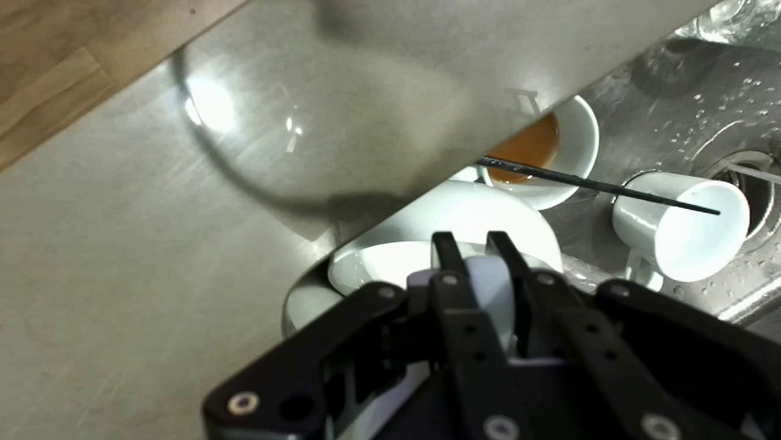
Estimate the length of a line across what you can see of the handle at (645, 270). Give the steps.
Physical size ≈ 3.4 cm
Edge pixels: (627, 263), (663, 278)
Size in the image = √((663 - 627)² + (278 - 263)²) = 39 px
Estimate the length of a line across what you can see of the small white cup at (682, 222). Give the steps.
Physical size ≈ 9.4 cm
Edge pixels: (670, 173), (696, 280)
Size in the image = √((696 - 670)² + (280 - 173)²) = 110 px
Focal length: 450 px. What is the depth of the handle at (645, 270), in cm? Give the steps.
Depth = focal length × physical size / size in the image = 450 × 3.4 / 39 = 39.2 cm
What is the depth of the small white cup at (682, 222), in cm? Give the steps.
Depth = focal length × physical size / size in the image = 450 × 9.4 / 110 = 38.5 cm
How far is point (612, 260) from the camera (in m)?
0.45
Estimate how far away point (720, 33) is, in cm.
32.8
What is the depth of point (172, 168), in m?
0.17
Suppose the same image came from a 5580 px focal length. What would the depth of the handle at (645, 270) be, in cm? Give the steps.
Depth = focal length × physical size / size in the image = 5580 × 3.4 / 39 = 486.5 cm
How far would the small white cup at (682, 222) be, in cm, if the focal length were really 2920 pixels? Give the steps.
Depth = focal length × physical size / size in the image = 2920 × 9.4 / 110 = 249.5 cm
